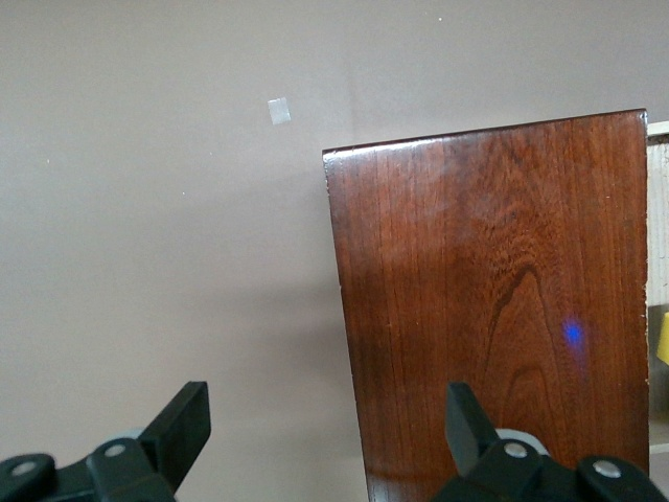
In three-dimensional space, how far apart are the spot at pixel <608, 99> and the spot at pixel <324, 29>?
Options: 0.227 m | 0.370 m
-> 0.370 m
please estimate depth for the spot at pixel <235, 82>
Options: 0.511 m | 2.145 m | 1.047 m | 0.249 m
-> 0.511 m
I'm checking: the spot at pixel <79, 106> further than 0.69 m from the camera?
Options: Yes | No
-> No
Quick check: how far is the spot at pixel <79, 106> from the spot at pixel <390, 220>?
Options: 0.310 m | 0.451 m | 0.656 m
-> 0.451 m
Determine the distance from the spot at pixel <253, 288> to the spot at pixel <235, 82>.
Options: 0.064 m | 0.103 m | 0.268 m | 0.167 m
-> 0.268 m
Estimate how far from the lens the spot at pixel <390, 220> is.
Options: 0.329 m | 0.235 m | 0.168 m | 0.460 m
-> 0.329 m
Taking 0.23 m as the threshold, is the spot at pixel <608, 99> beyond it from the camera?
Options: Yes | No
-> Yes
